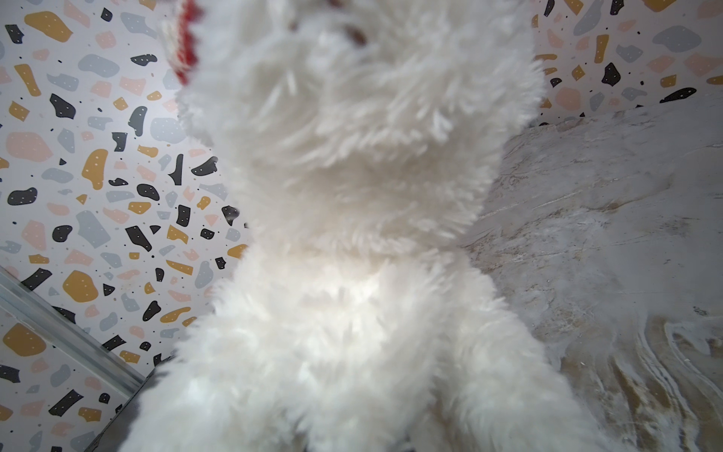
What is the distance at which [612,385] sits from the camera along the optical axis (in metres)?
0.207

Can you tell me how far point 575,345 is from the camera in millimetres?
243

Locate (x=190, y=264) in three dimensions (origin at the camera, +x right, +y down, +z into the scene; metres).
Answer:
(-0.393, 0.059, 0.601)

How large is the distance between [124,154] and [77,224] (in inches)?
6.51

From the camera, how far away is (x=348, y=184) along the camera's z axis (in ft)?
0.233

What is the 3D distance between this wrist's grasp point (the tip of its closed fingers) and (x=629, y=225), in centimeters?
39.9

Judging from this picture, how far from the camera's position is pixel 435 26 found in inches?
2.26

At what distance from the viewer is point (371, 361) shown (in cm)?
7.7

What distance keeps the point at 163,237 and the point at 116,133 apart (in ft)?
0.699

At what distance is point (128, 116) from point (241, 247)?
33.0cm

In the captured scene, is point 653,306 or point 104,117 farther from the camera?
point 104,117

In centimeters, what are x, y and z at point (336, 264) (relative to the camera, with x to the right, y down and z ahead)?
(-0.7, 0.9, 8.9)

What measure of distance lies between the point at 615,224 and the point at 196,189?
2.431 feet

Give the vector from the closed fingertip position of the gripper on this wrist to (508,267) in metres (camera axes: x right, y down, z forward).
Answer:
(0.218, -0.011, 0.268)

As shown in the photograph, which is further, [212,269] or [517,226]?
[212,269]

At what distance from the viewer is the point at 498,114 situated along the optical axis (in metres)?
0.073

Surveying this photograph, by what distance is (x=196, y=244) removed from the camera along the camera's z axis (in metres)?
0.596

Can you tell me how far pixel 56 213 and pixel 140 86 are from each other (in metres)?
0.291

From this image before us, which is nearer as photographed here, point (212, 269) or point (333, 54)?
point (333, 54)

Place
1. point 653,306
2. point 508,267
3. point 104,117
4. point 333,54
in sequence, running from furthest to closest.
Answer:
point 104,117 > point 508,267 > point 653,306 > point 333,54

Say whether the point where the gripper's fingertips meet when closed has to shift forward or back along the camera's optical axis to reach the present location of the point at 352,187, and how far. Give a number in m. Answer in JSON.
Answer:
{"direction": "back", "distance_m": 0.022}

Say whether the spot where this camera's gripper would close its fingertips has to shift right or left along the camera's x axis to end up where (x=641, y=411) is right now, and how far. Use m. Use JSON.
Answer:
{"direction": "right", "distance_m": 0.213}

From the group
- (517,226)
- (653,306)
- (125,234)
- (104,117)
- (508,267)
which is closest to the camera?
(653,306)

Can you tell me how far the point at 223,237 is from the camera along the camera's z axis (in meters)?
0.611

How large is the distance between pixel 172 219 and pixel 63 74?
29.6 centimetres

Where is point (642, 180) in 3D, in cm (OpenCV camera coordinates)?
(39.1, -7.4, 34.7)

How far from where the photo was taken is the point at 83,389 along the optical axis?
519 millimetres
